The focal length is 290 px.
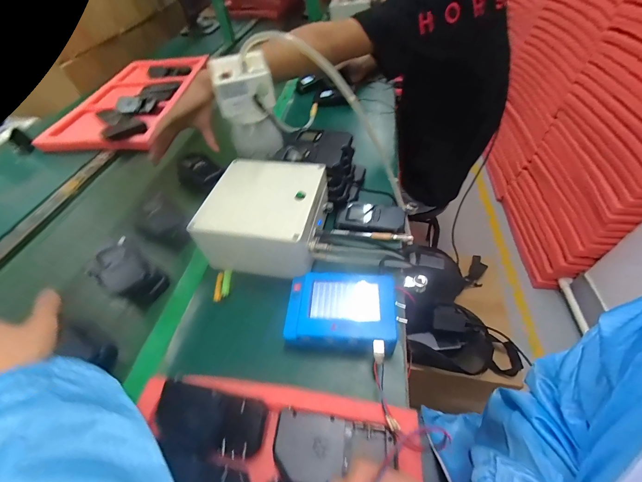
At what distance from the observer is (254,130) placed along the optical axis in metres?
0.484

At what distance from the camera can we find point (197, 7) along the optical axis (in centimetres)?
120.9

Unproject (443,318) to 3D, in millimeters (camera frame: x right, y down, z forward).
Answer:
(303, 192, 709)

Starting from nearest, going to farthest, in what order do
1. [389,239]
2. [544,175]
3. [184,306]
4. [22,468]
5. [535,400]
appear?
[22,468], [535,400], [184,306], [389,239], [544,175]

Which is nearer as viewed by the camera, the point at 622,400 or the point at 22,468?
the point at 22,468

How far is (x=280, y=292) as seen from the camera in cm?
43.6

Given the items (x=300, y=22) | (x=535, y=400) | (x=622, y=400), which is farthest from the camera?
(x=300, y=22)

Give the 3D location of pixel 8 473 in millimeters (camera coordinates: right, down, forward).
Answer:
(-185, 137, 170)

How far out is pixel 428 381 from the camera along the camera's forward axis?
2.760 feet

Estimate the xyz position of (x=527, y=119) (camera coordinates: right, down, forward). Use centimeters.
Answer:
(89.7, -52.6, 124.6)

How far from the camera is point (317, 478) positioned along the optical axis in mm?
262

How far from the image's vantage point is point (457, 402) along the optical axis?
0.816 m

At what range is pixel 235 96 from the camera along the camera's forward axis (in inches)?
16.46

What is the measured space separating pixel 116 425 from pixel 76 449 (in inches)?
1.05

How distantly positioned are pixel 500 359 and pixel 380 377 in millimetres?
577

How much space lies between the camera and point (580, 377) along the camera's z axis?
282 millimetres

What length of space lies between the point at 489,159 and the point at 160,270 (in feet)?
4.910

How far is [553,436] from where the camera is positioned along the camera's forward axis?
28.6 cm

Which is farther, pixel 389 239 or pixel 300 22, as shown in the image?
pixel 300 22

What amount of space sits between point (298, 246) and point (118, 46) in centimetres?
133.7

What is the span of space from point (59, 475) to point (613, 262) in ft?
4.553

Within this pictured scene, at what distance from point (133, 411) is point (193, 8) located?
1.549 meters

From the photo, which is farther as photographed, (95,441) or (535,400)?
(535,400)
